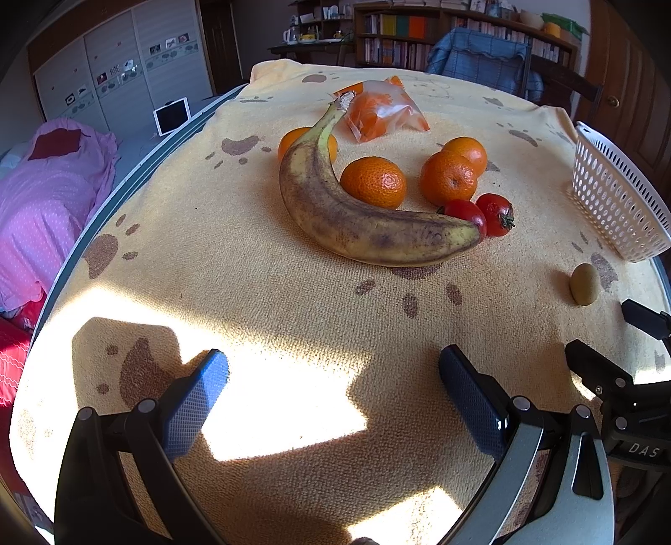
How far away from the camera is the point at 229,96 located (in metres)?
0.399

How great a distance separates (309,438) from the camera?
0.300ft

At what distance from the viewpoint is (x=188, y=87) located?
2.308 meters

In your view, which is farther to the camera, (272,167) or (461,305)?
(272,167)

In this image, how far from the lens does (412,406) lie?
9.8cm

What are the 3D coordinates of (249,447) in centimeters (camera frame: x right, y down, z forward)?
(-3.6, 7.2, 8.8)

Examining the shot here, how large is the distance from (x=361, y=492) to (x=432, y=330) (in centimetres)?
8.3

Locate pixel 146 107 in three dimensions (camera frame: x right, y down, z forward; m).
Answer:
(-2.422, -2.197, 2.139)

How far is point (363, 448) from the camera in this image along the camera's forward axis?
88mm

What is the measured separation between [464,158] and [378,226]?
0.090 metres

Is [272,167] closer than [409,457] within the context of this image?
No

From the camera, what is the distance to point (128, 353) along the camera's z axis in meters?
0.109

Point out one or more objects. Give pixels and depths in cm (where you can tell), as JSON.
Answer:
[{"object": "spotted banana", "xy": [360, 217], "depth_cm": 12.4}, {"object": "pink-covered bed", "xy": [46, 201]}]

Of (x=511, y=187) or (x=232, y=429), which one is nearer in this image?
(x=232, y=429)

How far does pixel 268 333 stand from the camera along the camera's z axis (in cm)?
11.9

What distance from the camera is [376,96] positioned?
196 millimetres

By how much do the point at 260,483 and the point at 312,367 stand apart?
0.193ft

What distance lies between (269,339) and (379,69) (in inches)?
20.33
